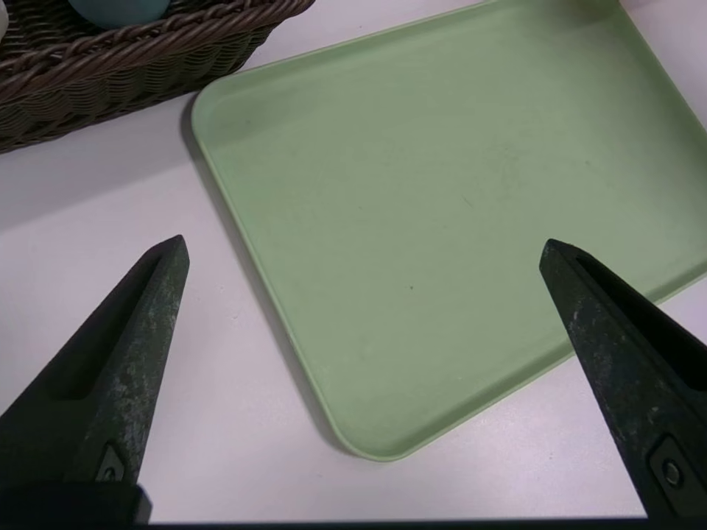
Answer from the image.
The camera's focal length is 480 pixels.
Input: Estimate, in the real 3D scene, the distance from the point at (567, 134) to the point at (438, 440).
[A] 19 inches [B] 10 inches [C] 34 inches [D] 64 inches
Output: B
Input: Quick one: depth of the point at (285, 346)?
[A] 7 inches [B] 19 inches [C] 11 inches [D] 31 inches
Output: C
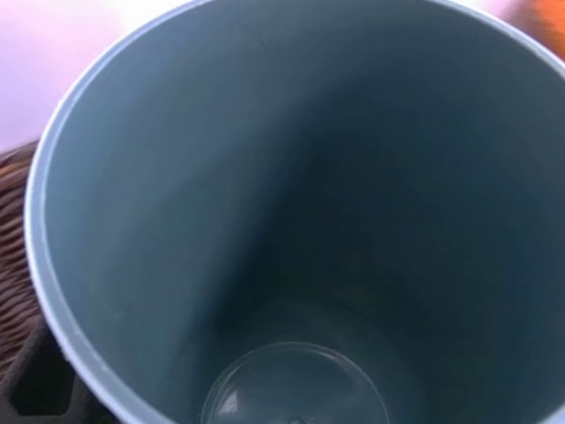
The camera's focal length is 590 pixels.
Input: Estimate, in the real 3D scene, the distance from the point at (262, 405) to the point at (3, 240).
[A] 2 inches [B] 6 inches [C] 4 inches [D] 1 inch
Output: B
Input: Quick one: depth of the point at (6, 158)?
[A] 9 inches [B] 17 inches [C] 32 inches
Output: A
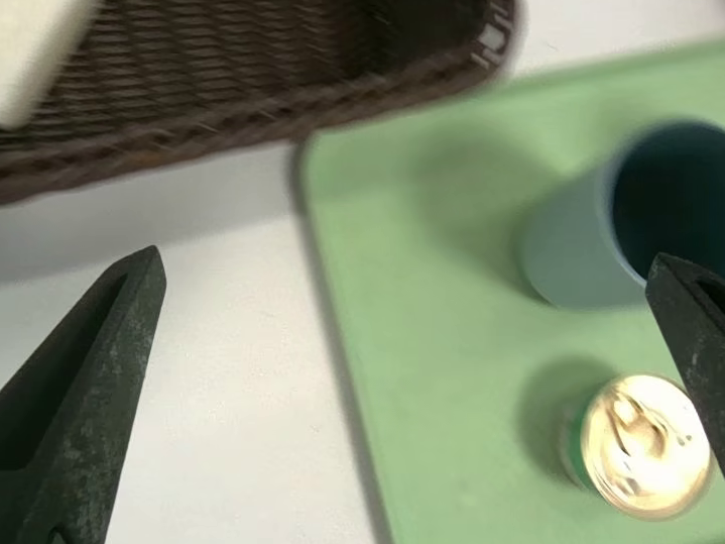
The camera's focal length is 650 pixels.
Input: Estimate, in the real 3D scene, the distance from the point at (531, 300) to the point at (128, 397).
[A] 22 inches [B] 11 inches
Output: B
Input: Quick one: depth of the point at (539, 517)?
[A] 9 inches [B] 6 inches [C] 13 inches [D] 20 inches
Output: C
